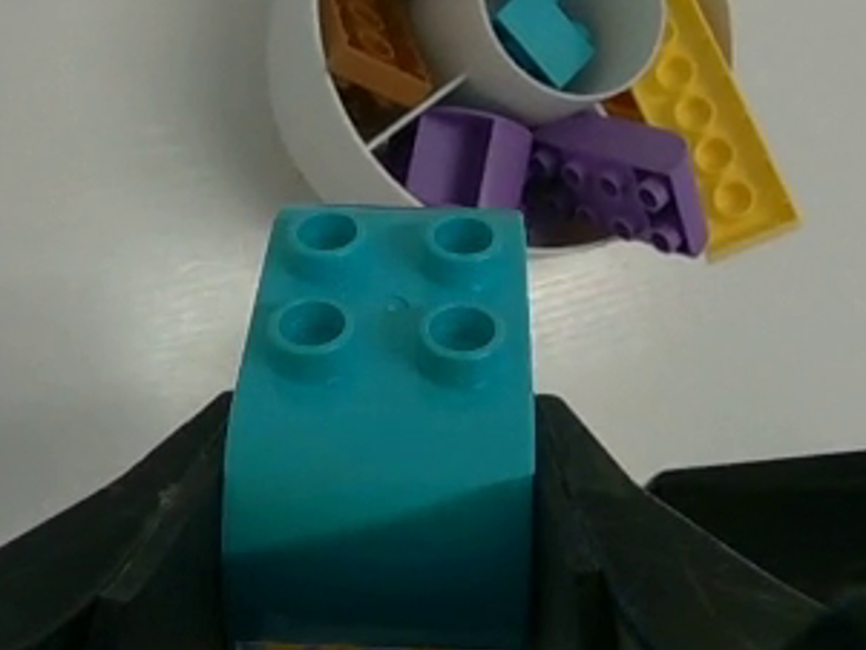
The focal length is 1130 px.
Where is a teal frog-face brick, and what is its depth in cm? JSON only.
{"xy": [381, 421], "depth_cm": 11.5}
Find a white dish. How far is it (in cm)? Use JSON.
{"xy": [317, 18], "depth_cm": 34.4}
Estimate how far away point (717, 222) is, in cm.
35.9
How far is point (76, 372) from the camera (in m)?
0.39
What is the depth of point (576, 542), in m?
0.09
